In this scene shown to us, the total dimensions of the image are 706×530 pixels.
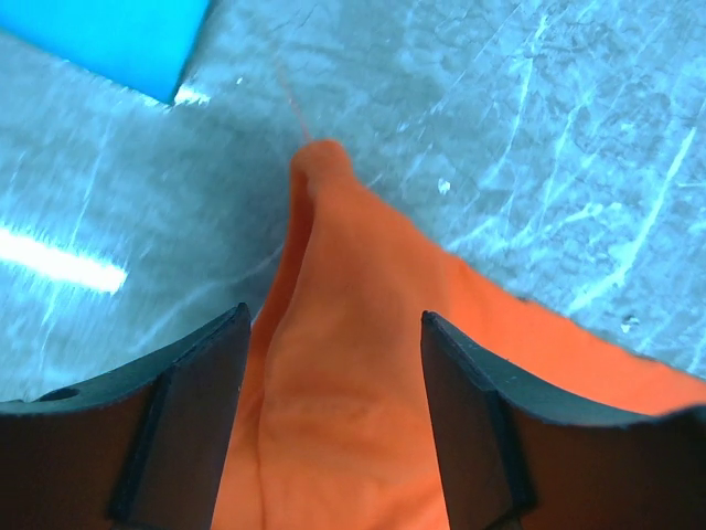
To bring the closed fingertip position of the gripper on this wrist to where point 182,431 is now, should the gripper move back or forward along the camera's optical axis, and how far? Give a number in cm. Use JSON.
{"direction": "back", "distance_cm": 5.6}

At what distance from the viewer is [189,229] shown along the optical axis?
17.6cm

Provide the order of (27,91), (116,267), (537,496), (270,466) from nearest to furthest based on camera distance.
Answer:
(537,496), (27,91), (116,267), (270,466)

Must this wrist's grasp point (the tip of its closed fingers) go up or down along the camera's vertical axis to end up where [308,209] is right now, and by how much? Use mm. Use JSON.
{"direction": "up", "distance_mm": 43}

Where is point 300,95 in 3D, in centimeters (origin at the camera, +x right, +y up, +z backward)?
(-2.1, 7.1, -17.7)

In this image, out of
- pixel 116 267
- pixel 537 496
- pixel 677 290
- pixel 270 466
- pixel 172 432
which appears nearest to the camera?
pixel 537 496

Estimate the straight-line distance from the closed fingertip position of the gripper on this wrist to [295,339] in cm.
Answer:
4.8

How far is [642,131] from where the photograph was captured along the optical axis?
0.24 metres

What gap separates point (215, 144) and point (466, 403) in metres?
0.14

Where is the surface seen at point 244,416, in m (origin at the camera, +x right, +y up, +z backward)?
(-0.050, -0.070, -0.202)

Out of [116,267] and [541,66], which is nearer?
[116,267]

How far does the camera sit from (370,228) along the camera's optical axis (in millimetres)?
190

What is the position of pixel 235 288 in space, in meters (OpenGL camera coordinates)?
(-0.051, -0.009, -0.190)

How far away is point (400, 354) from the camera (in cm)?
21.1

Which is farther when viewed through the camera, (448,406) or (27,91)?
(27,91)

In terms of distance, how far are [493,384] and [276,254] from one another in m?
0.13

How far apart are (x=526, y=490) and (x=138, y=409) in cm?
6.4

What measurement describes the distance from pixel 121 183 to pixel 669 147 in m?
0.29

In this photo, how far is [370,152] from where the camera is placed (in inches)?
7.62

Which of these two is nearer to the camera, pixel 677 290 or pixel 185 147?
pixel 185 147

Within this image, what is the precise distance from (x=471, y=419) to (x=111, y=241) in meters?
0.15

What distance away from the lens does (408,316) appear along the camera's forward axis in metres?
0.21

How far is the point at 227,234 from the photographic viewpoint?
182 mm

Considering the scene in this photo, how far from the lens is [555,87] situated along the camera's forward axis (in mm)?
216

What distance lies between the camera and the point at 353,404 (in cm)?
20.9

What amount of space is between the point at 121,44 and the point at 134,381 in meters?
0.11

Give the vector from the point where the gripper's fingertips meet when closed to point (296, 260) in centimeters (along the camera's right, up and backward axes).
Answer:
(-1.9, 2.1, -4.3)
